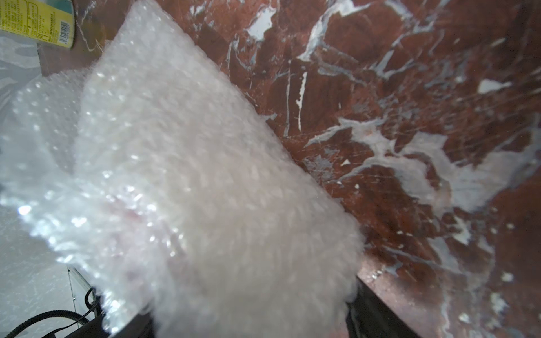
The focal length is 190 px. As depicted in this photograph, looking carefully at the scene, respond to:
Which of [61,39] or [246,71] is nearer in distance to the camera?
[246,71]

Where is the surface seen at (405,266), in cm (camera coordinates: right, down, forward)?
(7.4, 4.7, 10.0)

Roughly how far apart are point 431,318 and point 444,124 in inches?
3.54

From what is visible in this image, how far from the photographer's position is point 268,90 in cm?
12.8

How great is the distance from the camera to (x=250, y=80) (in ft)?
0.441

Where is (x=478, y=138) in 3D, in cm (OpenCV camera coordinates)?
(9.1, -1.3, 8.0)

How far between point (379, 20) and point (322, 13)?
30 millimetres

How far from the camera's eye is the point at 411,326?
102mm

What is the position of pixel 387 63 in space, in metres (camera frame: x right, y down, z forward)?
(0.061, -0.048, 0.093)

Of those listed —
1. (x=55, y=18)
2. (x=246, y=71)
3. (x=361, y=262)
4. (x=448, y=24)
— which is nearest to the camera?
(x=448, y=24)

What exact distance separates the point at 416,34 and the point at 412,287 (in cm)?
11.6

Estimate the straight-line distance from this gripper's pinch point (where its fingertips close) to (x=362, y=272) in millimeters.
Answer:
59

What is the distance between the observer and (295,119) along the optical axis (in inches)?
4.75

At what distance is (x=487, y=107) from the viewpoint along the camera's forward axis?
78 millimetres

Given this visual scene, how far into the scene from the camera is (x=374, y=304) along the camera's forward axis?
0.232ft

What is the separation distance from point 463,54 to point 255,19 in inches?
4.39

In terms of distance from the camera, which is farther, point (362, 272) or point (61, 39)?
point (61, 39)

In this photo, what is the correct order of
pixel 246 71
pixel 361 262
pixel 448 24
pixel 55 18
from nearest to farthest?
1. pixel 448 24
2. pixel 361 262
3. pixel 246 71
4. pixel 55 18

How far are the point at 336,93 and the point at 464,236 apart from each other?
87mm

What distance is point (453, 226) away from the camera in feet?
0.288

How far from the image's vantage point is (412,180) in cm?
9.4

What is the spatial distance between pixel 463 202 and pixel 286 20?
128 mm

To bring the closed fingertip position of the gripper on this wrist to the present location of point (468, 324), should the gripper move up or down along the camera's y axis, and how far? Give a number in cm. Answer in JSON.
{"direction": "down", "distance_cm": 1.7}

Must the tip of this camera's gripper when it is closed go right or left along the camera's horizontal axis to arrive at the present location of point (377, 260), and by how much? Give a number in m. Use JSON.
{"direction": "right", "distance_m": 0.063}

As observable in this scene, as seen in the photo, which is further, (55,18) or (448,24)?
(55,18)

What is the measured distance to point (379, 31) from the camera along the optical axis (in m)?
0.093

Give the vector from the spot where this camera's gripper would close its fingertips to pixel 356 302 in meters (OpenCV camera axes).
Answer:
(0.037, 0.000, -0.017)
